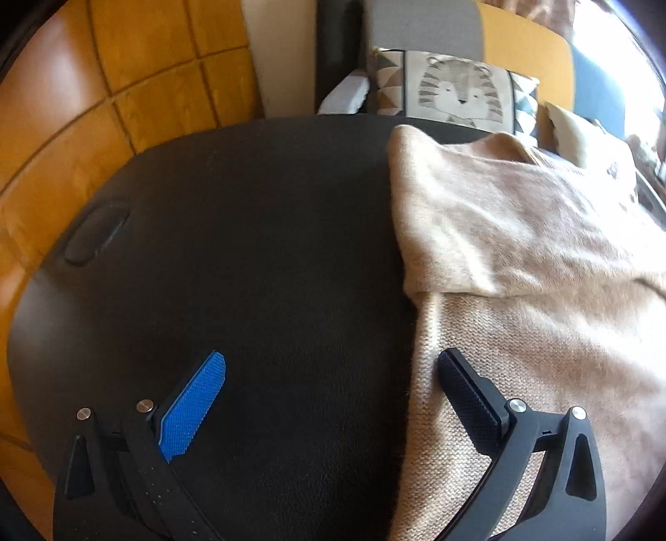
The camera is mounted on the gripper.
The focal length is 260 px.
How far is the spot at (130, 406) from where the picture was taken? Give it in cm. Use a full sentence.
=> In camera coordinates, the spot at (130, 406) has a depth of 11 centimeters.
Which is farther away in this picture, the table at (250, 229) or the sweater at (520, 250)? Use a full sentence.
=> Of the table at (250, 229) and the sweater at (520, 250), the camera is farther from the table.
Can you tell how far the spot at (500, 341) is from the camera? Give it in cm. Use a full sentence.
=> The range from the camera to the spot at (500, 341) is 10 centimeters.
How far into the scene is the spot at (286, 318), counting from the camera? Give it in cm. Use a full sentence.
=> The camera is separated from the spot at (286, 318) by 13 centimeters.
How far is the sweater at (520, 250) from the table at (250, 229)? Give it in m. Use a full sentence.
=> The sweater at (520, 250) and the table at (250, 229) are 0.19 meters apart.
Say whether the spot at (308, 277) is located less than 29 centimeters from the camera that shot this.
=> Yes.
